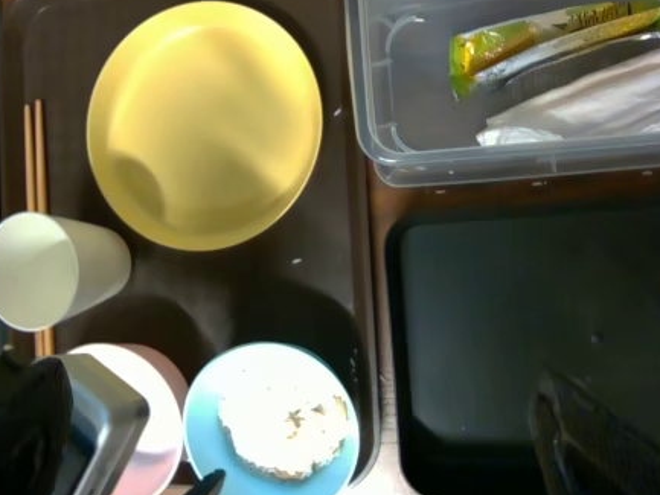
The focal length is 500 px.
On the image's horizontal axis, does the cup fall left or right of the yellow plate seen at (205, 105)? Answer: left
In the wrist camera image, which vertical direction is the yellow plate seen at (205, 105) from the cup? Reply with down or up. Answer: up
